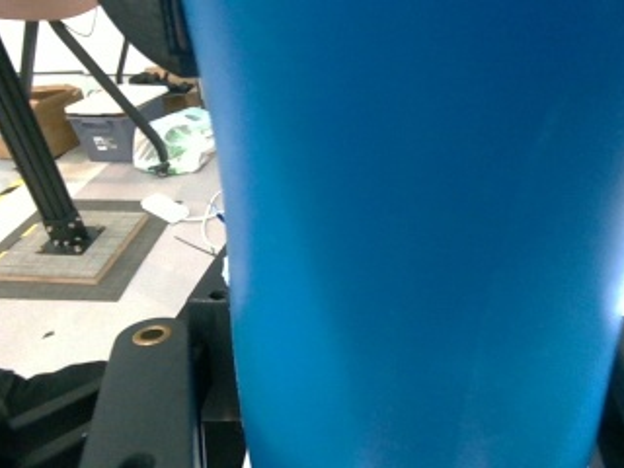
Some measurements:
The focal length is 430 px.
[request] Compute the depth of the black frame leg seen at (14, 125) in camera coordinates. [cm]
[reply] approximately 150.4 cm
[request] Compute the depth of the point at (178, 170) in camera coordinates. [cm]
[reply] approximately 239.6 cm
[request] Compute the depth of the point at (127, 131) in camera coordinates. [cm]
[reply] approximately 252.3 cm
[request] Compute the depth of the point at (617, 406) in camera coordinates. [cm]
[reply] approximately 6.2 cm
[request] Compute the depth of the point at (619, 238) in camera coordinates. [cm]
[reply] approximately 4.4 cm
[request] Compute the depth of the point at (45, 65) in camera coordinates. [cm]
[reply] approximately 371.3 cm
